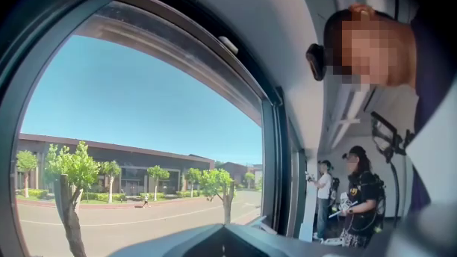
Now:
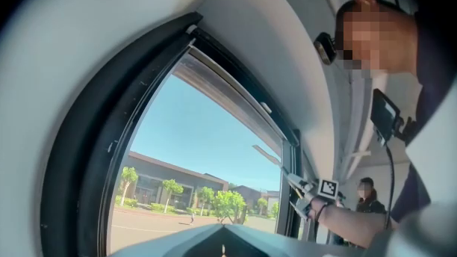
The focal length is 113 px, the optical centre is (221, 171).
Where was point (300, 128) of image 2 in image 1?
[283, 84]
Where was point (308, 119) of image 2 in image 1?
[292, 72]
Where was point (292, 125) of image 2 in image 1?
[273, 80]
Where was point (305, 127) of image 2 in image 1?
[288, 82]
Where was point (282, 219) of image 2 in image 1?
[268, 196]
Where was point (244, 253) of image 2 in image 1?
on the gripper
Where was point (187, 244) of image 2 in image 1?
on the gripper
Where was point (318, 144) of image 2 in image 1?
[305, 106]
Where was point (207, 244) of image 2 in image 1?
on the gripper
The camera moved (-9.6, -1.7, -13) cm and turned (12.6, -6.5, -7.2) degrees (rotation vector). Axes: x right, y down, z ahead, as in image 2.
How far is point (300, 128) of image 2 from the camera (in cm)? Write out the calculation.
Same point in image 1: (283, 84)
Lens distortion: too large to triangulate
Depth ~ 67.7 cm
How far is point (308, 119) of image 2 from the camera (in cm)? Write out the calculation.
Same point in image 1: (292, 72)
Lens distortion: too large to triangulate
Depth ~ 57.8 cm
